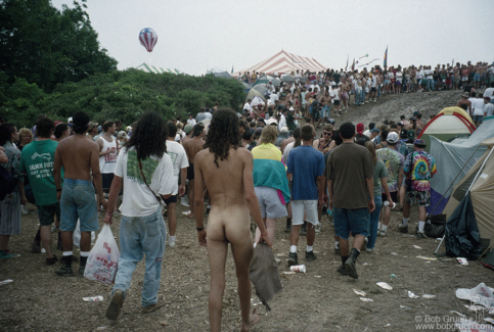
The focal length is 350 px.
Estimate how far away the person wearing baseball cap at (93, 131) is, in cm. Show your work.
Endpoints: (94, 122), (91, 139)
True size ~ 34.7 cm
Apparent size = sqrt((94 - 91)**2 + (139 - 122)**2) = 17 px
Distance from the camera = focal length * true size / apparent size = 350 * 34.7 / 17 = 714.4 cm
